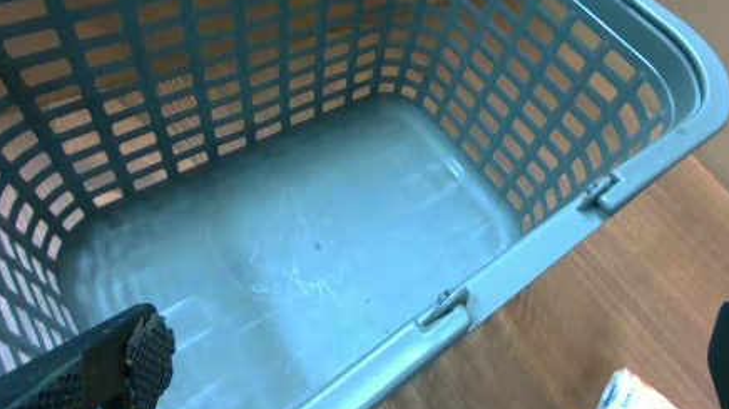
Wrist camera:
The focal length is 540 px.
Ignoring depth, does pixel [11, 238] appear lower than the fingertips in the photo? No.
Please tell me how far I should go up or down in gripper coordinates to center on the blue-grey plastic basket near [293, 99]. 11.3 cm down.
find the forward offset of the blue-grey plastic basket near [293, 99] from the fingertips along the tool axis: Approx. 39.6 cm.
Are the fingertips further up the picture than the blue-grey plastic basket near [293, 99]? No.
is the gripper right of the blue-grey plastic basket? Yes.
